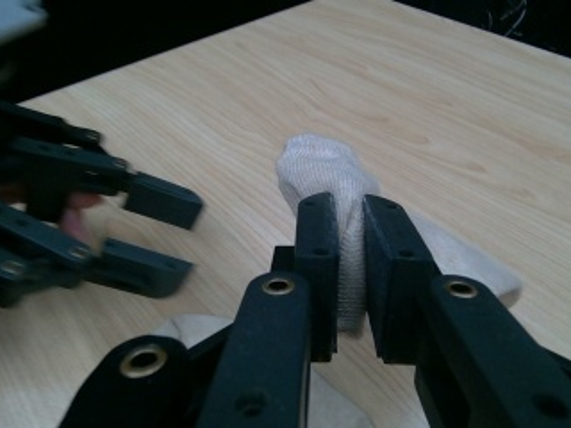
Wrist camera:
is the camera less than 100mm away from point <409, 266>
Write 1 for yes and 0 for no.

1

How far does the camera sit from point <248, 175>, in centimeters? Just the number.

28.7

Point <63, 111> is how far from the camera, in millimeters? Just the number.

361

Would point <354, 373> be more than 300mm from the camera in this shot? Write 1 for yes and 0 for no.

0

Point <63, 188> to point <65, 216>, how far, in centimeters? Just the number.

2.0

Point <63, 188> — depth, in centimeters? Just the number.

20.0

